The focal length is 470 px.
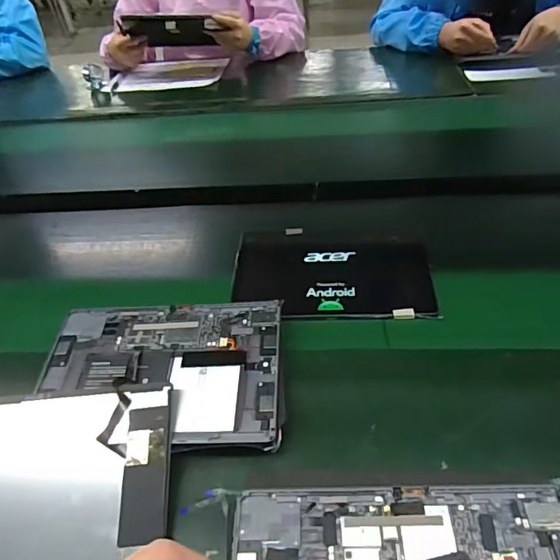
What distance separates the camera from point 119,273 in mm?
655

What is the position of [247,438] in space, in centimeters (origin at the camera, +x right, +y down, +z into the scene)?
(-3.0, 14.9, 44.3)

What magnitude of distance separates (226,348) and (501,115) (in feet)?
3.627

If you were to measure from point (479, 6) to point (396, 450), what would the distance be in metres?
1.272

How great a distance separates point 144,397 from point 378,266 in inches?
12.88

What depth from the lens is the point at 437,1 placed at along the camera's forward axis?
122.7 centimetres

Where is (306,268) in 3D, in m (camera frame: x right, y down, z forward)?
(0.036, -0.016, 0.623)

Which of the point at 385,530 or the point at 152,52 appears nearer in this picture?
the point at 385,530

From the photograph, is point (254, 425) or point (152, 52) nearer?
point (254, 425)

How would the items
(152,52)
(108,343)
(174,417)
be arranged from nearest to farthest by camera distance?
(174,417) → (108,343) → (152,52)

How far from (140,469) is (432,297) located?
14.61 inches

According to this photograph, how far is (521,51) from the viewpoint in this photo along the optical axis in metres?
1.053

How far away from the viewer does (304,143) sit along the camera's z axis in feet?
4.648

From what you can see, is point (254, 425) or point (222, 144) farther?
point (222, 144)

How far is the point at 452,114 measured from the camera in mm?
1321

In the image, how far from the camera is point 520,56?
3.480ft

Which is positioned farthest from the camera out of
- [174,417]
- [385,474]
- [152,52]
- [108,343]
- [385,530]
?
[152,52]

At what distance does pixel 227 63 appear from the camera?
3.961 feet

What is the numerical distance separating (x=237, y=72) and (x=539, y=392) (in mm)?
1065

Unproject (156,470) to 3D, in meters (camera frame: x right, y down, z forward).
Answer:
(-0.112, 0.172, 0.428)

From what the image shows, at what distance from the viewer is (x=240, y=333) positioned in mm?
521

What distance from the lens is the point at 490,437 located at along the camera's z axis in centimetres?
44.9

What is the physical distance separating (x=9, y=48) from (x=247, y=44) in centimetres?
64.8
